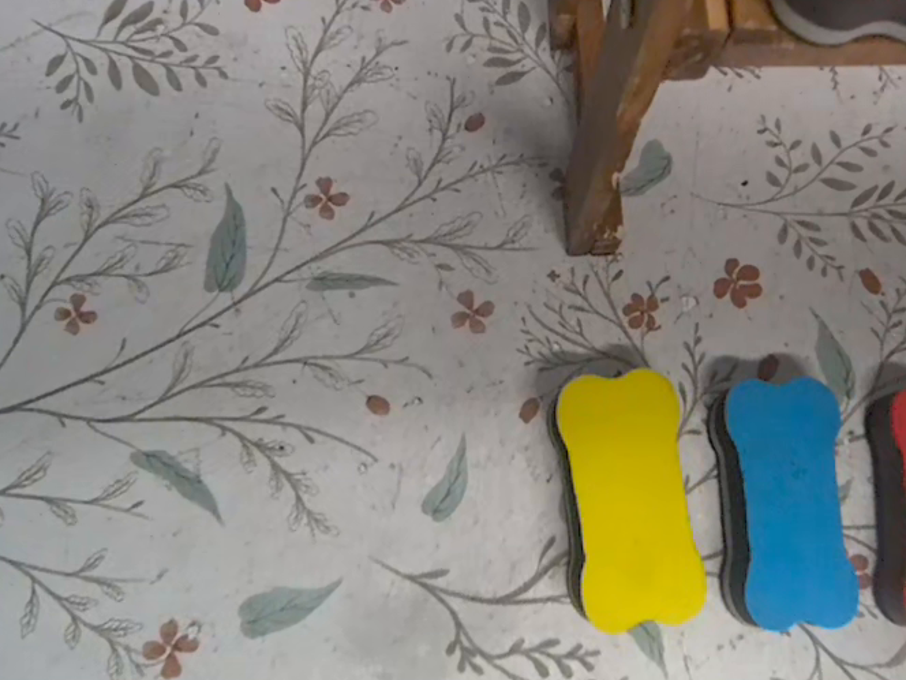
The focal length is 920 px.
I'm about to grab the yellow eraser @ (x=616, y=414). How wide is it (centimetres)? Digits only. 3.4
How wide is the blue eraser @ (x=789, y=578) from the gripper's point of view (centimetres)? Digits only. 3.5
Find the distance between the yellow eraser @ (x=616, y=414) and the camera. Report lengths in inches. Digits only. 11.2
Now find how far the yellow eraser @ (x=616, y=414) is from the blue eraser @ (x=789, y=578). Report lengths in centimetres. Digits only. 6.9
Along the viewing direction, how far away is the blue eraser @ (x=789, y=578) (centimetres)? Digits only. 27.8
